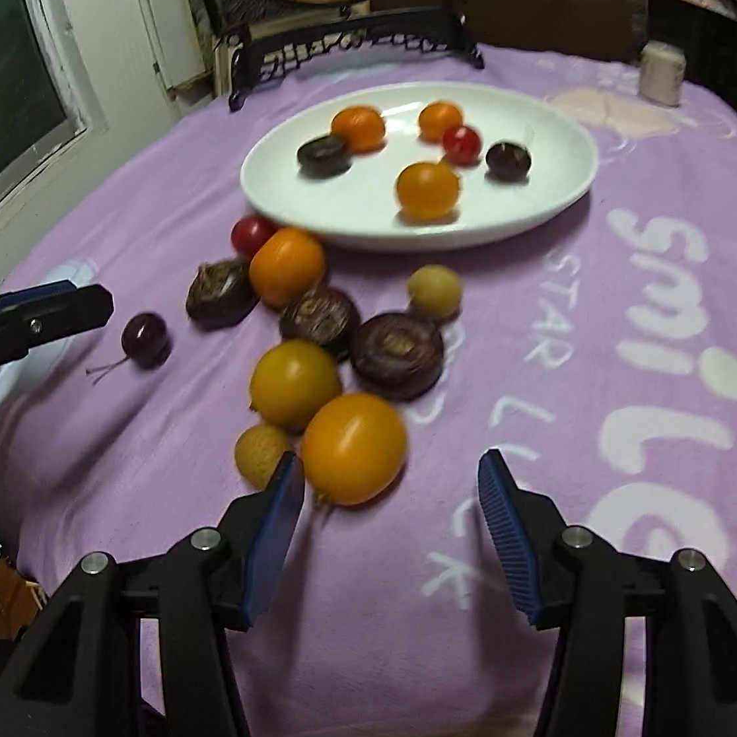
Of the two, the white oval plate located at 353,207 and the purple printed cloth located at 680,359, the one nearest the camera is the purple printed cloth.
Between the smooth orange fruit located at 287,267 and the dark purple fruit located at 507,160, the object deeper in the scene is the dark purple fruit.
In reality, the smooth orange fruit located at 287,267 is four centimetres wide.
